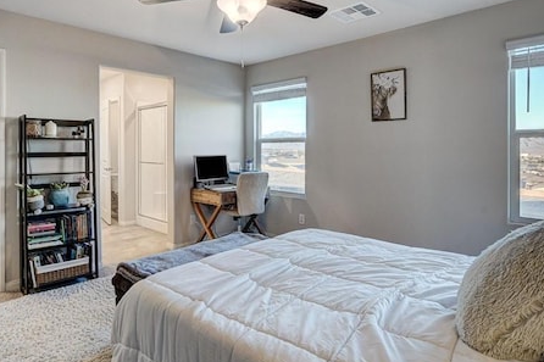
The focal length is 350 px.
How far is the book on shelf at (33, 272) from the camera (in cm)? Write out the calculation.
Edges: (30, 259), (35, 288)
Physical size ≈ 24.9 cm
Size in pixels = √((35 − 30)² + (288 − 259)²) = 29 px
Depth = focal length × physical size / size in pixels = 350 × 24.9 / 29 = 300.5 cm
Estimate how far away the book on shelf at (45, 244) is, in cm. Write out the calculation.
Edges: (27, 245), (64, 243)
Physical size ≈ 33.3 cm
Size in pixels = √((64 − 27)² + (245 − 243)²) = 37 px
Depth = focal length × physical size / size in pixels = 350 × 33.3 / 37 = 315.0 cm
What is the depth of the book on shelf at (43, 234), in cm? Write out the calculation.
Edges: (28, 235), (58, 233)
Physical size ≈ 27.5 cm
Size in pixels = √((58 − 28)² + (235 − 233)²) = 30 px
Depth = focal length × physical size / size in pixels = 350 × 27.5 / 30 = 320.8 cm
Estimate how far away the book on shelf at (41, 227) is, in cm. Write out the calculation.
Edges: (27, 229), (56, 224)
Physical size ≈ 26.8 cm
Size in pixels = √((56 − 27)² + (229 − 224)²) = 29 px
Depth = focal length × physical size / size in pixels = 350 × 26.8 / 29 = 323.4 cm
